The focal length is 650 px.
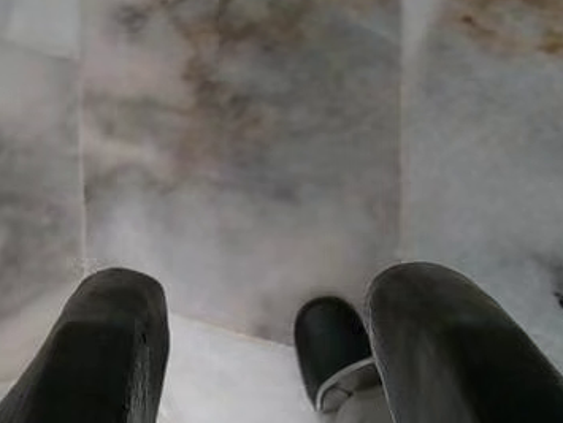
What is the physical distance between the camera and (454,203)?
2.078 ft

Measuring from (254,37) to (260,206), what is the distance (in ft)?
0.535

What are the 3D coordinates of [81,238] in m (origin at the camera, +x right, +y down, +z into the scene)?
(-0.199, 0.027, 0.632)

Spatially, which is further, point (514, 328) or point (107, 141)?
point (107, 141)

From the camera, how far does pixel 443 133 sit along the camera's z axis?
63.4 centimetres

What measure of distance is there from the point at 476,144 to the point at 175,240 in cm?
30.3

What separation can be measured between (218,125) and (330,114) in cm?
10.9

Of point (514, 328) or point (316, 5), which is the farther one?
point (316, 5)

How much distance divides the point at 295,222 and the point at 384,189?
9.1cm

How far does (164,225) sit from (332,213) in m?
0.165

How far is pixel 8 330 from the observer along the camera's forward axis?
0.633m

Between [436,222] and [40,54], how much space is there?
0.420m

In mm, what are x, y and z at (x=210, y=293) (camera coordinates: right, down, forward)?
(-70, 82, 632)

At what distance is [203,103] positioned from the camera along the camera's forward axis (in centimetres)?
63.3

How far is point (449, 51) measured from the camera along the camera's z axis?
634mm

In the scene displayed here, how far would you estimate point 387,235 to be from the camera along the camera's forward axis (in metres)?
0.633

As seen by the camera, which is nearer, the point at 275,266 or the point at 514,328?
the point at 514,328

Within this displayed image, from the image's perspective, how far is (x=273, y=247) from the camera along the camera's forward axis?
632 millimetres

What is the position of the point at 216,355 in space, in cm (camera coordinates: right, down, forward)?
(-6.4, 14.4, 63.2)

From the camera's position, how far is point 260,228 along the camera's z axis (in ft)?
2.075

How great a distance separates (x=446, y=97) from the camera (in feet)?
2.079
